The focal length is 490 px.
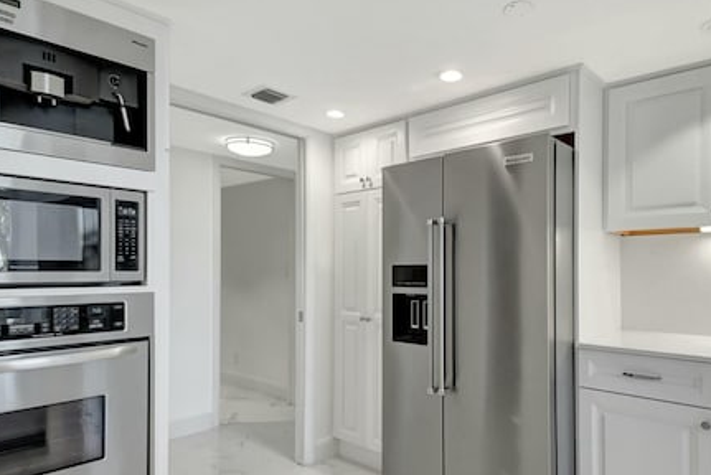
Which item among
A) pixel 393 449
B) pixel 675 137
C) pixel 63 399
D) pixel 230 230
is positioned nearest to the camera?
pixel 63 399

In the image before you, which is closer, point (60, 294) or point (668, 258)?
point (60, 294)

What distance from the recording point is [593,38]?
6.59 feet

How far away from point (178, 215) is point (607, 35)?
10.9 ft

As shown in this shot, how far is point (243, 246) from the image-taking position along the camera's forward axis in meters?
5.79

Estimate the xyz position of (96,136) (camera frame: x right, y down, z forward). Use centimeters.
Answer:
(-91, -36, 192)

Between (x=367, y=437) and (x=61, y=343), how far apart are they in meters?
2.02

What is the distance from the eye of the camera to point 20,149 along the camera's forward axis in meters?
1.72

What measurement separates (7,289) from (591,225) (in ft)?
7.68

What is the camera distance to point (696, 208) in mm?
2106

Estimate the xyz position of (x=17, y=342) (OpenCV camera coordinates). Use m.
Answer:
(-1.05, 0.34, 1.67)

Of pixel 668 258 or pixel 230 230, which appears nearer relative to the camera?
pixel 668 258

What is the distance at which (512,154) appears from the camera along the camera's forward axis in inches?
86.8

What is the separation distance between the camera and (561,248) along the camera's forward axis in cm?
215

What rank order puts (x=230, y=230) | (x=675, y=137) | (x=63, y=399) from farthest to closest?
(x=230, y=230), (x=675, y=137), (x=63, y=399)

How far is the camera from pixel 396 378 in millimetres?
2647

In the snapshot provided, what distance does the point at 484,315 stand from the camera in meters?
2.27

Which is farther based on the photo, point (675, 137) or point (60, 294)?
point (675, 137)

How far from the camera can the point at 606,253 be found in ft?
8.11

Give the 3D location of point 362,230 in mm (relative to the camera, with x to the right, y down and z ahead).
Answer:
(61, -42, 3318)

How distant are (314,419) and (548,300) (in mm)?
1976

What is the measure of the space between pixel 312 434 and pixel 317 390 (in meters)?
0.30

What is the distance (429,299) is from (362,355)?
100 centimetres
